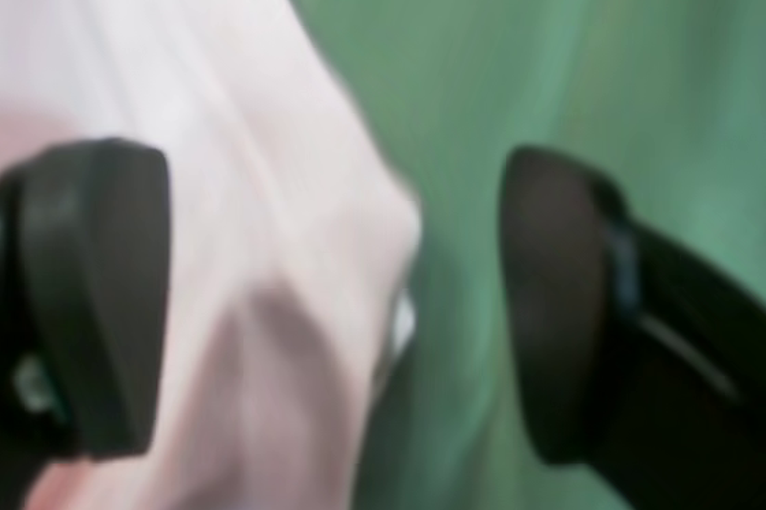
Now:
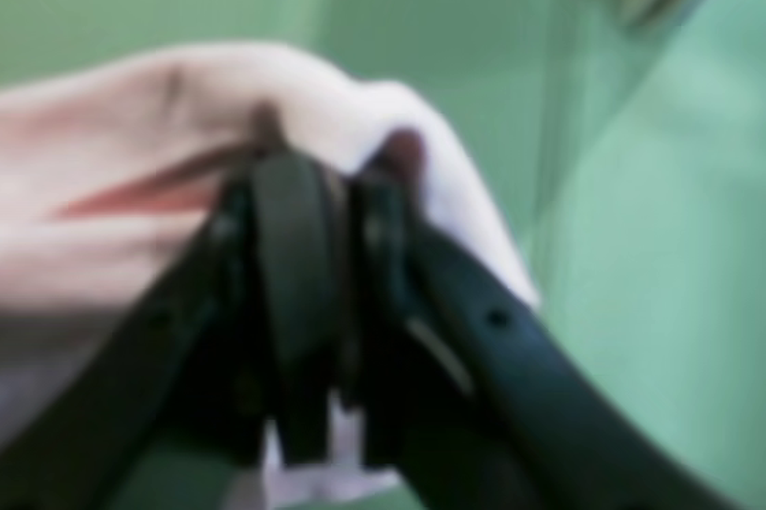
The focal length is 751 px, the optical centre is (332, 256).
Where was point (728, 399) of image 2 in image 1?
out of view
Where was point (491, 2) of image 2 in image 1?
out of view
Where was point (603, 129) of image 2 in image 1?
out of view
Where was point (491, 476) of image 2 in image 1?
on the gripper
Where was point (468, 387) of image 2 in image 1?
on the gripper
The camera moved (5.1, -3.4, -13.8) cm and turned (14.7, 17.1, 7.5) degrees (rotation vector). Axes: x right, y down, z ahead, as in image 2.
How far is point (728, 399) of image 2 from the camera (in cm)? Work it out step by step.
In image 1: out of view, so can't triangulate
Estimated depth ≈ 33.6 cm
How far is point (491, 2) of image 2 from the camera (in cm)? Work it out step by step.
In image 1: out of view, so can't triangulate
Estimated depth ≈ 38.3 cm
